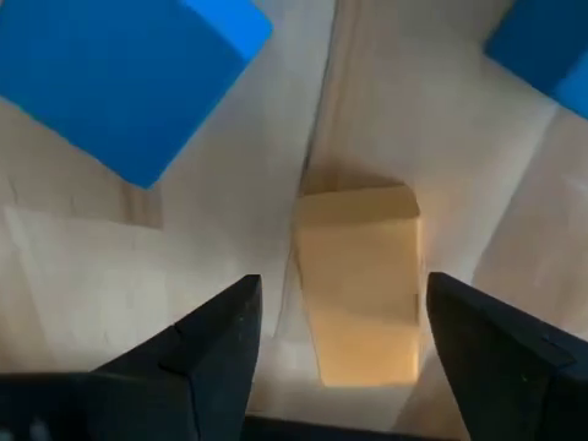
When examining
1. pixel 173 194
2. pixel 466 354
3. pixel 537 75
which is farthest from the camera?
pixel 173 194

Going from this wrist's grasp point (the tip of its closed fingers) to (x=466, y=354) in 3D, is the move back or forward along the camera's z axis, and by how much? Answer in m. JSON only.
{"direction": "back", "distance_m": 0.026}

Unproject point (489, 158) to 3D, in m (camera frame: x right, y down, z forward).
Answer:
(0.047, -0.015, 0.093)

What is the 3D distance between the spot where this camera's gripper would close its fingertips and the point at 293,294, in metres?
0.022

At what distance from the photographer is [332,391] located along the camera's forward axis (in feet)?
0.496

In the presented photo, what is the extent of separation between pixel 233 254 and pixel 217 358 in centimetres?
4.8

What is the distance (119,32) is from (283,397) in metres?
0.138

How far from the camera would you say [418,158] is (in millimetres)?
95

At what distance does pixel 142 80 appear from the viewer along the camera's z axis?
0.064 m

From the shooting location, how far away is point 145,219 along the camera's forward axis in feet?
0.366

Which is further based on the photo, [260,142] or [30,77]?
[260,142]

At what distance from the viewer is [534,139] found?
0.090m

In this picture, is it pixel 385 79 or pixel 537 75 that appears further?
pixel 385 79

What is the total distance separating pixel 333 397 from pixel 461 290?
8.5cm

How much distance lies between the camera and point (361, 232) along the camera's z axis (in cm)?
8.9

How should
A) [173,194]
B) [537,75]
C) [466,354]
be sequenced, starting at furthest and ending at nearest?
1. [173,194]
2. [466,354]
3. [537,75]

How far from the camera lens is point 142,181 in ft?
0.242

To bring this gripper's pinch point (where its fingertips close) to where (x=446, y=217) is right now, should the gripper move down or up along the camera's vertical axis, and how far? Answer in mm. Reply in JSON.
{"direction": "up", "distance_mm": 20}

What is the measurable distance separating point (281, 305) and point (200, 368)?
65 mm

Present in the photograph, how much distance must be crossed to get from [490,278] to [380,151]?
0.176ft

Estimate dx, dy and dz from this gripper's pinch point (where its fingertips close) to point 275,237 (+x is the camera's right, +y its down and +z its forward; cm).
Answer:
(-2.1, -1.4, 0.3)

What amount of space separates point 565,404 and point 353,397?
0.108m

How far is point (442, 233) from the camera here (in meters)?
0.106

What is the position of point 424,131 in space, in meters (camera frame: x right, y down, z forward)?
(0.030, -0.021, 0.091)

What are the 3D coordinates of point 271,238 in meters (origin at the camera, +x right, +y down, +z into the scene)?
(-0.006, 0.005, 0.112)

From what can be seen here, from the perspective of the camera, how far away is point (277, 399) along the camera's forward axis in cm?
15.7

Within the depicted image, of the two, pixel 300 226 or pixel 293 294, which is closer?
pixel 300 226
